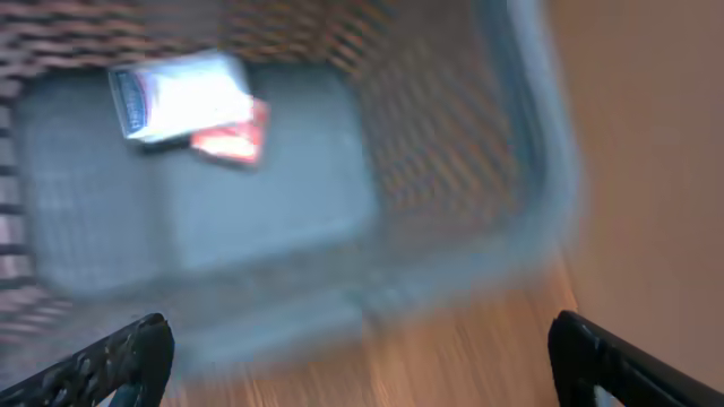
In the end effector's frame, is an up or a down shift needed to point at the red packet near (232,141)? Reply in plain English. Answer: In the tool frame, the vertical direction toward the red packet near (232,141) is down.
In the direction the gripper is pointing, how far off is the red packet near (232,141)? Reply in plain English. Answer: The approach depth from the fingertips to the red packet near (232,141) is about 33.0 cm.
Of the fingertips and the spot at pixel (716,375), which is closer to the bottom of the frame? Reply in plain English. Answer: The spot at pixel (716,375) is closer to the bottom edge than the fingertips.
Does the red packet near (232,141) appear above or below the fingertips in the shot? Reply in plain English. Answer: In the shot, the red packet near (232,141) is above the fingertips.
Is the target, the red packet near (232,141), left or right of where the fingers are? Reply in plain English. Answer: To reach the red packet near (232,141), the hand has to go left.
